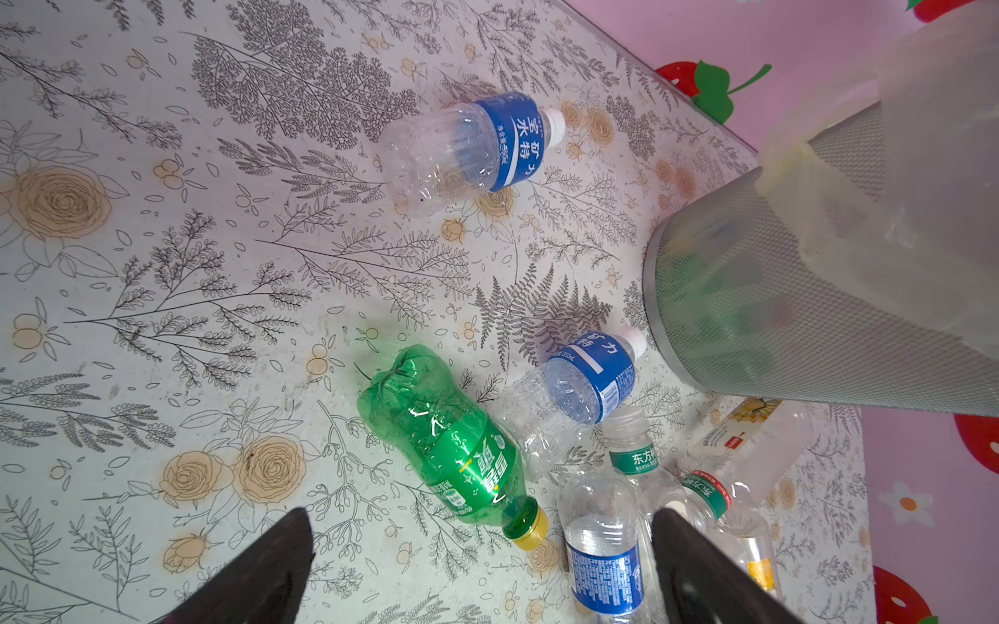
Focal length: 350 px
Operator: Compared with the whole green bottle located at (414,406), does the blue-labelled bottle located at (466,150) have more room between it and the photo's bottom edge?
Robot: Yes
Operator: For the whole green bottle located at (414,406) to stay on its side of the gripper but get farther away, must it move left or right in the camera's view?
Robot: Left
